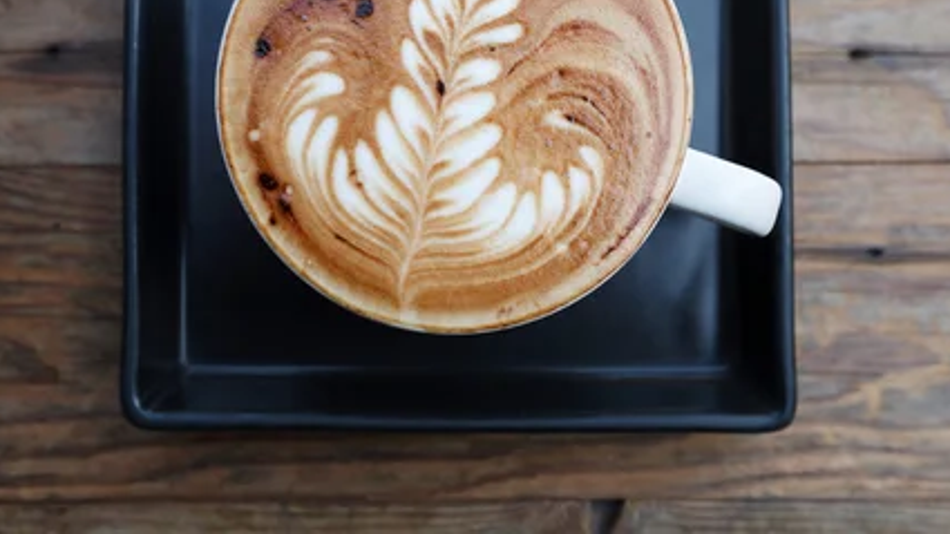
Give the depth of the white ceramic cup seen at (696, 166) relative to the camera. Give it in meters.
0.340m, roughly.
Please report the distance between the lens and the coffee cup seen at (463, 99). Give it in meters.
Estimated at 0.333m.
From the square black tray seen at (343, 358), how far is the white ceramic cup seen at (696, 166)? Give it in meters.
It comes to 0.097m.
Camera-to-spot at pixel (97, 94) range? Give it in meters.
Its depth is about 0.391m.
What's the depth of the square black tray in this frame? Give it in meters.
0.376m.
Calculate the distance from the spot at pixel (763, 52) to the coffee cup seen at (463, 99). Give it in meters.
Somewhere around 0.075m.
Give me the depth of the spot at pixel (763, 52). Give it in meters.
About 0.363m from the camera.
